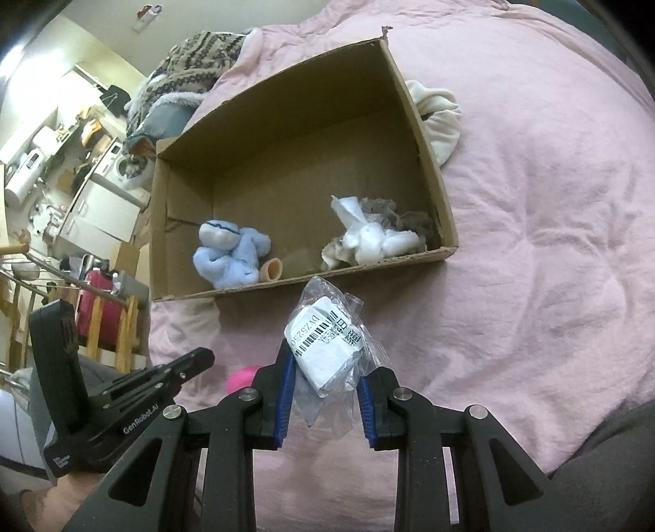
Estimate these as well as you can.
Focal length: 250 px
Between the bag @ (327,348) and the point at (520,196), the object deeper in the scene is the point at (520,196).
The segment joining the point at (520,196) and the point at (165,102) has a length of 0.798m.
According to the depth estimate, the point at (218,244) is 0.229m from the camera.
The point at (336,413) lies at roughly 0.120m from the camera.
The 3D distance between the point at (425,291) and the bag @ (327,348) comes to 0.123m.
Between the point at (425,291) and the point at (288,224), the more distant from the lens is the point at (288,224).
